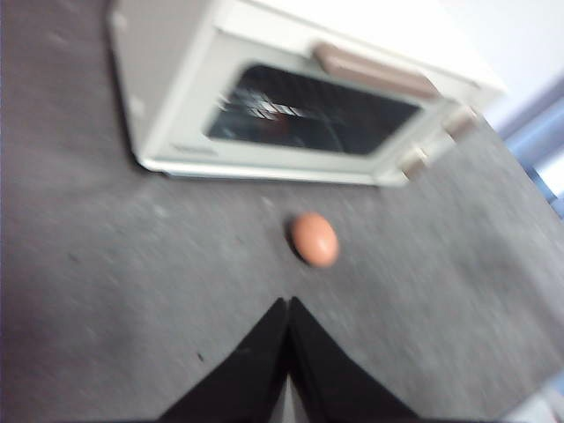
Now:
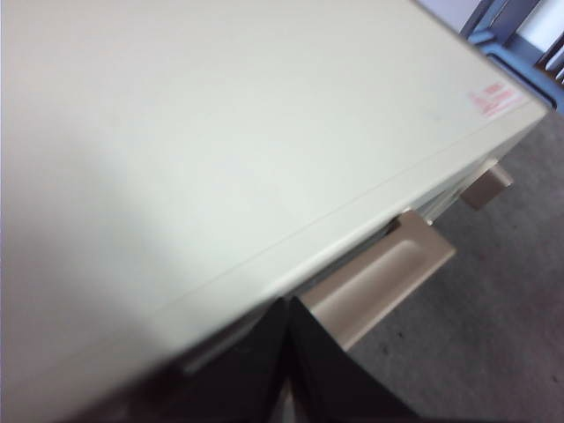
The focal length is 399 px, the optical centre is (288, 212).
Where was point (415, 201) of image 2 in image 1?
[427, 66]
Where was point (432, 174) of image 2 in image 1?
[438, 62]
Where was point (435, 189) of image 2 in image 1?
[437, 74]
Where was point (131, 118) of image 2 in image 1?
out of view
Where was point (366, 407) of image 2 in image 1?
on the gripper
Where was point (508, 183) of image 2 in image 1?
[476, 122]
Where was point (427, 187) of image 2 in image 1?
[434, 63]
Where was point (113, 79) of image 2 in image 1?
out of view
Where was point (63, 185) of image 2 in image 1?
out of view
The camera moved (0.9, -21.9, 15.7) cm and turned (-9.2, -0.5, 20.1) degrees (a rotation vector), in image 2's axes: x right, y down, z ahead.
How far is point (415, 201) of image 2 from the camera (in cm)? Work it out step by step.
Same point in image 1: (427, 66)
Lens distortion: small
Corrected for the turn = (427, 66) rotated by (9.2, 0.5, -20.1) degrees = (367, -56)
Shift in y = -56 - 201 = -257 px
Pixels from centre = -56 - 212 = -268 px
Depth = (focal length · move down - pixels from centre · move ahead) / shift = (399 · (-21.9) - (-268) · 15.7) / (-257) = (-8738.1 - (-4207.6)) / (-257) = -4530.5 / (-257) = 17.6 cm
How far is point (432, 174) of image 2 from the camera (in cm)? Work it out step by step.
Same point in image 1: (438, 62)
Lens distortion: small
Corrected for the turn = (438, 62) rotated by (9.2, 0.5, -20.1) degrees = (377, -65)
Shift in y = -65 - 174 = -239 px
Pixels from centre = -65 - 212 = -277 px
Depth = (focal length · move down - pixels from centre · move ahead) / shift = (399 · (-21.9) - (-277) · 15.7) / (-239) = (-8738.1 - (-4348.9)) / (-239) = -4389.2 / (-239) = 18.4 cm
